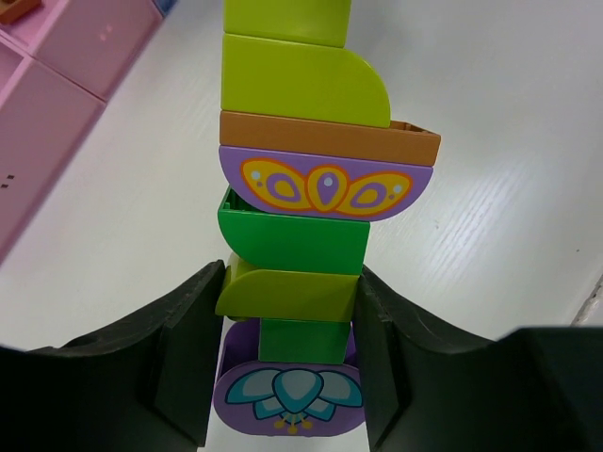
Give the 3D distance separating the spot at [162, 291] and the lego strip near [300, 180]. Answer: Straight line: 19.2cm.
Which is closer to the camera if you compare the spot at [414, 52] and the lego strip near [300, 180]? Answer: The lego strip near [300, 180] is nearer.
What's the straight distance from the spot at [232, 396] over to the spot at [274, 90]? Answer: ~11.0cm
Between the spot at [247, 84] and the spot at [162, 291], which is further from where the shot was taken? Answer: It's the spot at [162, 291].
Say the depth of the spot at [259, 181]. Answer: 11.1cm or so.
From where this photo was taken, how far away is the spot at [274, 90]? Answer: Its depth is about 10.2cm.
